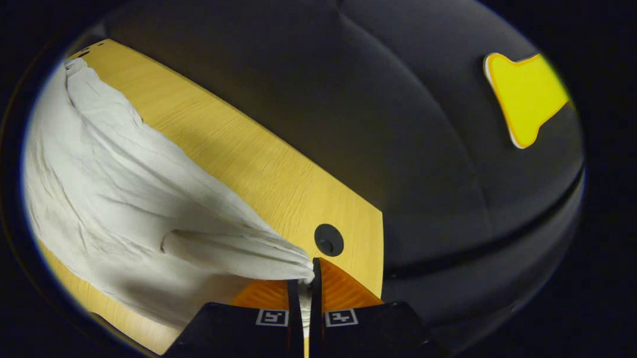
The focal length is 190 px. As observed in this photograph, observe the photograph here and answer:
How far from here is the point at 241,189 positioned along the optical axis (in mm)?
210

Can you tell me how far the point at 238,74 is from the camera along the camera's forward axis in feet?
0.70

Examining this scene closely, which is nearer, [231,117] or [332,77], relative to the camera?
[332,77]

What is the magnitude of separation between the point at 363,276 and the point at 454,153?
0.26 m

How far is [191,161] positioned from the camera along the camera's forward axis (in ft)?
0.55

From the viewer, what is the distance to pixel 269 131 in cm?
30.7

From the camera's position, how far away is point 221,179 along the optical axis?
7.75 inches

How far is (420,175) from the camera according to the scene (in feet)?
0.94

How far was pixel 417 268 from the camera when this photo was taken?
1.263 ft

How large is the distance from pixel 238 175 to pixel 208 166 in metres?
0.04

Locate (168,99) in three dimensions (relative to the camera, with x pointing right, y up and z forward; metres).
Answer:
(-0.221, 0.136, 0.191)

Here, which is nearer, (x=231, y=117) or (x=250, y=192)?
(x=250, y=192)

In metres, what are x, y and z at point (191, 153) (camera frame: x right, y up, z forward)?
(-0.150, 0.034, 0.185)

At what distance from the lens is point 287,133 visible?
11.59 inches

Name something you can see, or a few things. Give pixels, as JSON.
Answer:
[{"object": "trousers", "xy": [115, 195]}]

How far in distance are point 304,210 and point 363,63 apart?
22.9 centimetres

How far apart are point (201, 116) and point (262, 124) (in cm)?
10.4
